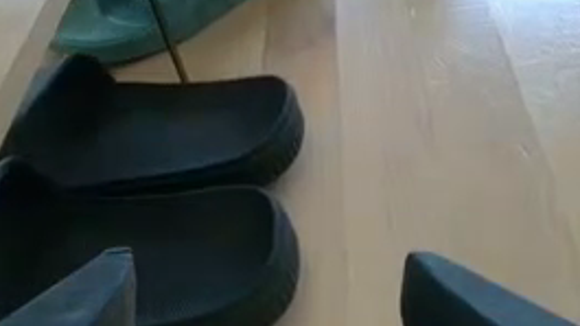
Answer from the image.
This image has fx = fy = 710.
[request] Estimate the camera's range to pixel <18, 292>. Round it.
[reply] 31 cm
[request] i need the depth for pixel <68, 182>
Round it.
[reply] 36 cm
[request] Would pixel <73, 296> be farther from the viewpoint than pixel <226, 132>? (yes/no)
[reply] no
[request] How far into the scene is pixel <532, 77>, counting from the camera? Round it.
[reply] 39 cm
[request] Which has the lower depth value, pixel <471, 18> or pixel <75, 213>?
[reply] pixel <75, 213>
